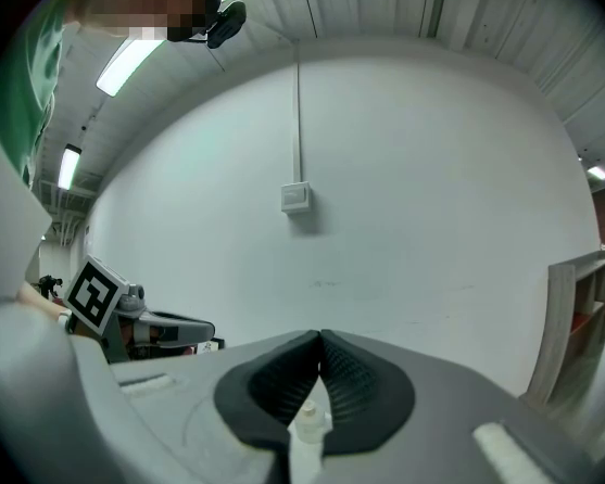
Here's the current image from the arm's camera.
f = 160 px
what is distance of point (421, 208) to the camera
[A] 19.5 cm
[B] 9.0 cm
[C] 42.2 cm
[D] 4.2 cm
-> [C]
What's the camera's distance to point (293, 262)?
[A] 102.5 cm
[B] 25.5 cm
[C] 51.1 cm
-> [C]
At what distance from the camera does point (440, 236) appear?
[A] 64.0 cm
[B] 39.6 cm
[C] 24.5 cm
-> [B]
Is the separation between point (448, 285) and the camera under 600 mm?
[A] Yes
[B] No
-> [A]
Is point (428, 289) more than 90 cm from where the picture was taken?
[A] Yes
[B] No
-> [B]
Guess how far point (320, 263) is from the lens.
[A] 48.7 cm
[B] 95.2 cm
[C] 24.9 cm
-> [A]
